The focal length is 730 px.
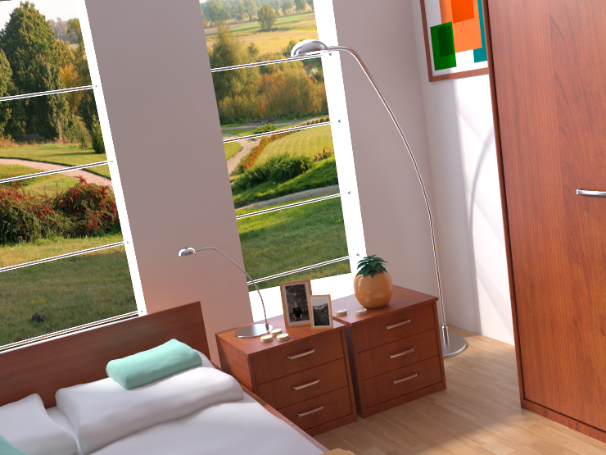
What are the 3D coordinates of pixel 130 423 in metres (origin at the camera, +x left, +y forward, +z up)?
(0.60, 2.47, -0.68)

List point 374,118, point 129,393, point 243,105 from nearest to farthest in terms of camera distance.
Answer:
point 129,393 < point 374,118 < point 243,105

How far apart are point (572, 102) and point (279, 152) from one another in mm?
3277

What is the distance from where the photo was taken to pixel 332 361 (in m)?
2.97

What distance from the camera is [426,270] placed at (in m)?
4.00

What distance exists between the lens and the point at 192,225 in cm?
338

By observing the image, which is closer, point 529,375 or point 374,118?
point 529,375

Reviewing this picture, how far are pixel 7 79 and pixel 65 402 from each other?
9.67ft

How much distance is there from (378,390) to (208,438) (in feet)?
3.08

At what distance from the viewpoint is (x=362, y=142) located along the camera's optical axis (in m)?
3.75

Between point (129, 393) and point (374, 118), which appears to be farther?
point (374, 118)

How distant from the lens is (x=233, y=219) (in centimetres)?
347

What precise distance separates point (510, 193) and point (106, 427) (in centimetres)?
169

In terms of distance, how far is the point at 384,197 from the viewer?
12.6 feet

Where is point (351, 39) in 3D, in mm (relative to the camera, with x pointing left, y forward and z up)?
(-241, 3670, 934)

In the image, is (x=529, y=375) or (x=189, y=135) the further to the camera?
(x=189, y=135)

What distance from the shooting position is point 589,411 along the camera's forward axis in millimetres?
2634

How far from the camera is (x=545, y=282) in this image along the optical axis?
2.70 metres

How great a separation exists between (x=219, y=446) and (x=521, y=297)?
1.30 metres

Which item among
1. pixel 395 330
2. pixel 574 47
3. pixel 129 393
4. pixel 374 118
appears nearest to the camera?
pixel 574 47

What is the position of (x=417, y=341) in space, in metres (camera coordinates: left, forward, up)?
(-0.49, 3.15, -0.49)

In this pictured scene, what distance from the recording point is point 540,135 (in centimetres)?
258

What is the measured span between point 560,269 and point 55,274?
3684 millimetres
